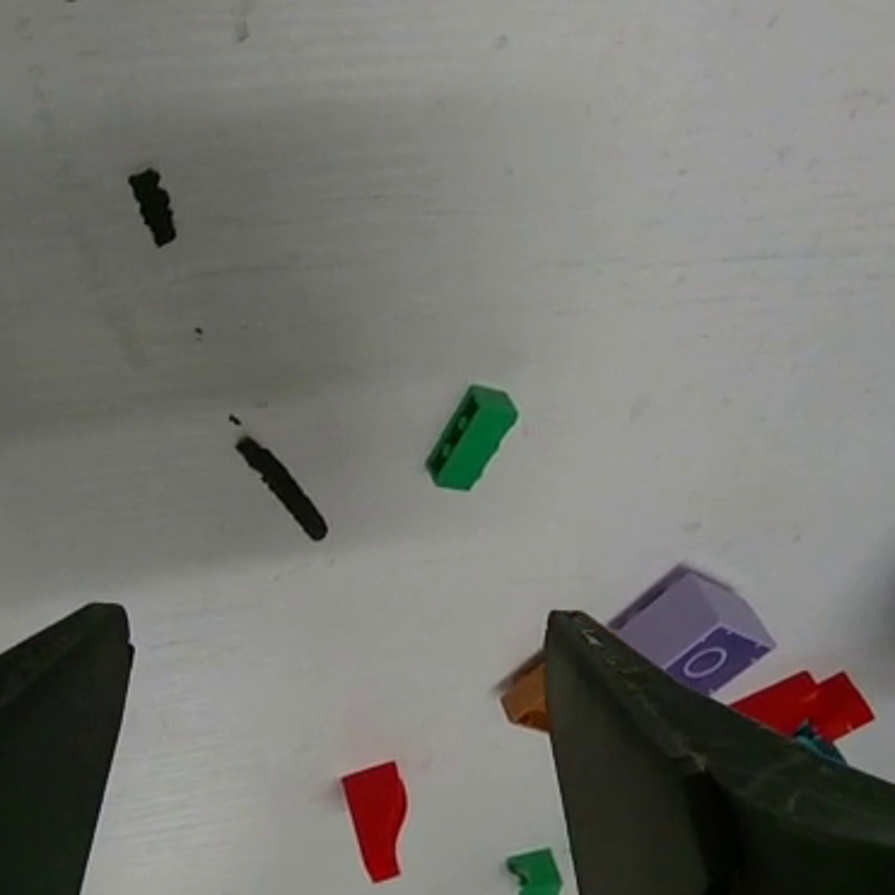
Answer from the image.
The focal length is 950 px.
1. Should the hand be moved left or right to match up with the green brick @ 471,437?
That's right.
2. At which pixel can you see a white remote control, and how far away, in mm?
I can't spot any white remote control.
